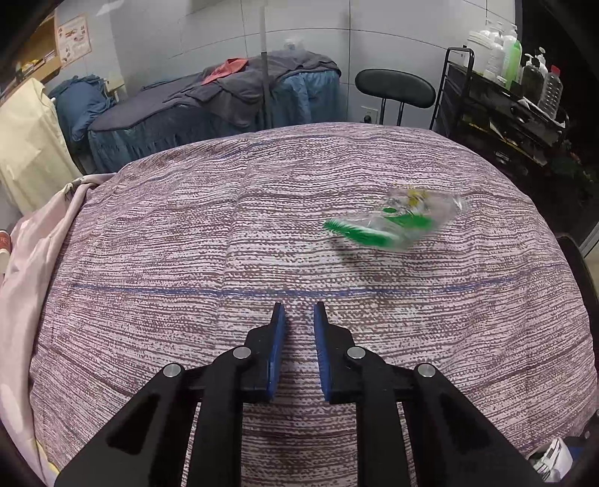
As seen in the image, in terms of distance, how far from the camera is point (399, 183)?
17.9 centimetres

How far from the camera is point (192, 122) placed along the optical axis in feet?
1.73

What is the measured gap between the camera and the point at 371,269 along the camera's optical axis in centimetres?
14.3

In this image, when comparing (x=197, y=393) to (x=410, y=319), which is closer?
(x=197, y=393)

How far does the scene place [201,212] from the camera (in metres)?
0.19

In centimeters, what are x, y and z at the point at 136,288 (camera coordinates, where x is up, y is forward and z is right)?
(-3.1, 15.4, -13.7)

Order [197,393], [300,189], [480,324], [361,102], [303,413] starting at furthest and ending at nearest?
[361,102] > [300,189] > [480,324] > [303,413] > [197,393]

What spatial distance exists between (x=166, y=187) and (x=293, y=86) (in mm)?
502

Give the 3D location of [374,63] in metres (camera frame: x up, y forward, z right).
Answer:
(0.850, 0.739, 0.332)

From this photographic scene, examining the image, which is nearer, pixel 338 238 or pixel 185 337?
pixel 185 337

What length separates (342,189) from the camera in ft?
0.59

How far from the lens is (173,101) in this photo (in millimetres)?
507

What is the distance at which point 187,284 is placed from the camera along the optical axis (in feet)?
0.49

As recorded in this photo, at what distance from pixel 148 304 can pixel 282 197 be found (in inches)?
5.39

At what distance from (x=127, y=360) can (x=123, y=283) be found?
7.3cm

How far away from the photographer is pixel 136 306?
0.14 meters

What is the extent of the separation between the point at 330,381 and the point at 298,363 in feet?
0.18
